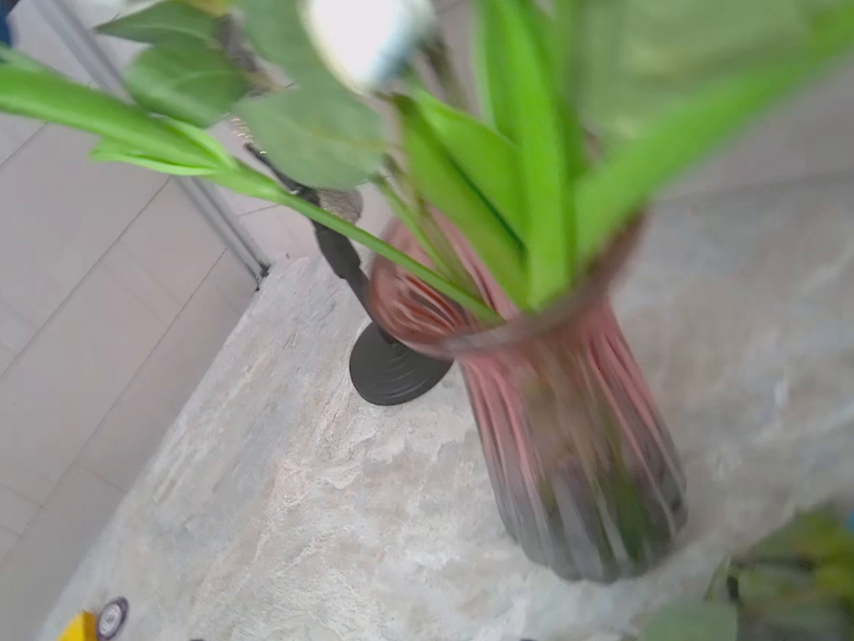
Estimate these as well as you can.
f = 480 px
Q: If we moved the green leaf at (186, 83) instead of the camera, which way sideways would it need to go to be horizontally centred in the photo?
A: right
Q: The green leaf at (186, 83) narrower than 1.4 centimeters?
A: no
